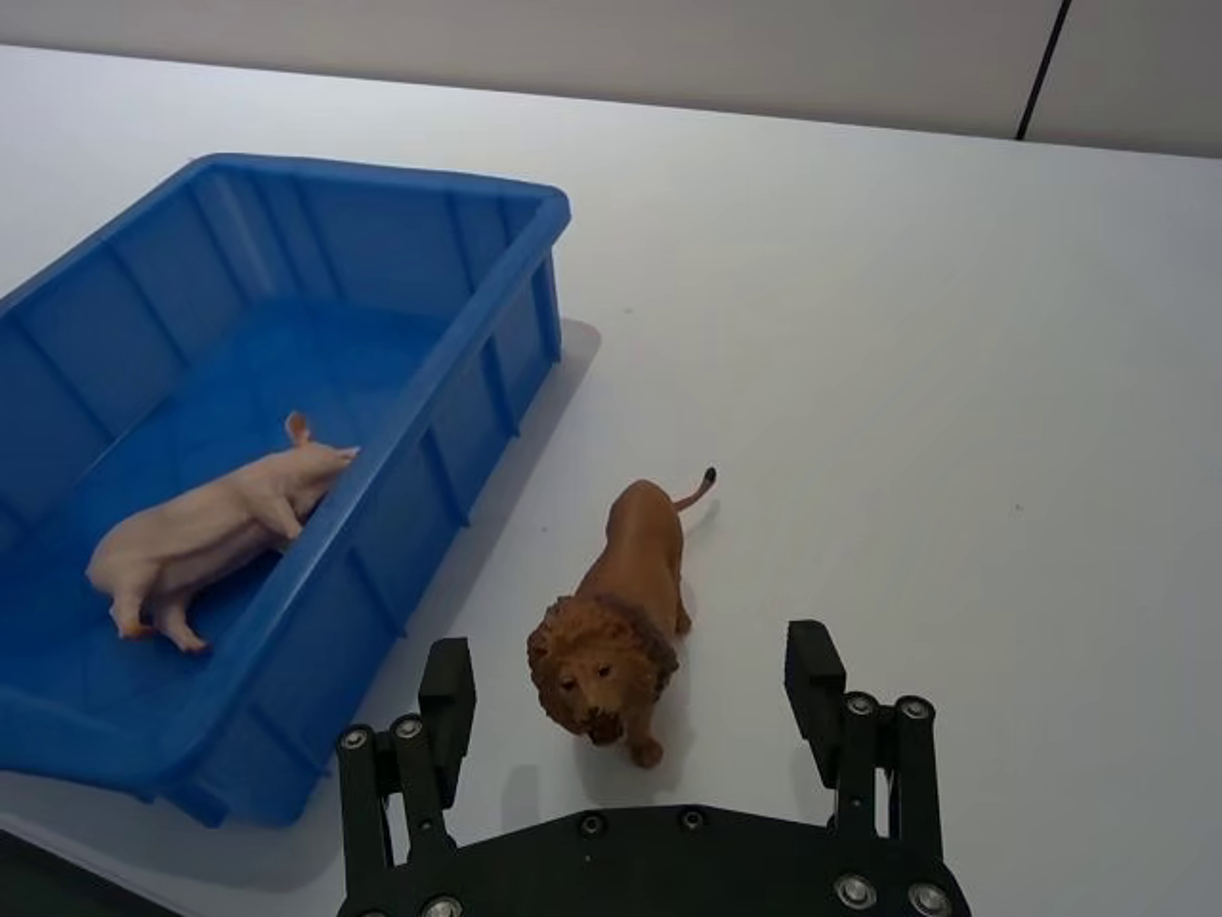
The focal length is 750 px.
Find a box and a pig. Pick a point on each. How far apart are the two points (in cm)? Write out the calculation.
Box: pixel (459, 411), depth ≈ 24.9 cm
Pig: pixel (205, 535), depth ≈ 24.2 cm
Offset in the image plane ≈ 9.1 cm
Depth offset = 24.9 - 24.2 = 0.7 cm
Total distance = √(offset in the image plane² + depth offset²) = √(9.1² + 0.7²) = 9.1 cm
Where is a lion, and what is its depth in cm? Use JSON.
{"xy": [619, 616], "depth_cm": 17.0}
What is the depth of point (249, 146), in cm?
50.0
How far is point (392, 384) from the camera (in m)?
0.324
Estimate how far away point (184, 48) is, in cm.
60.6
